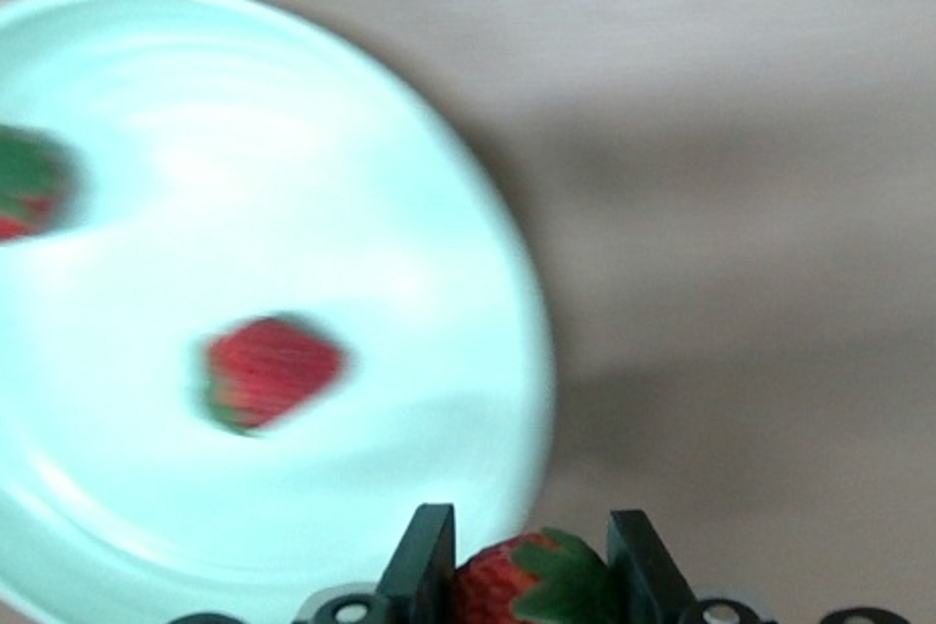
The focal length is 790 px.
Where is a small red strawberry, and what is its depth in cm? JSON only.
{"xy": [274, 363], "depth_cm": 21.0}
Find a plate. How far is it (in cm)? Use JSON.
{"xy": [264, 173], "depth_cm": 21.9}
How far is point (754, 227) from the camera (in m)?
0.21
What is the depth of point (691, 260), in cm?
21.9
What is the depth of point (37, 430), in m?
0.24
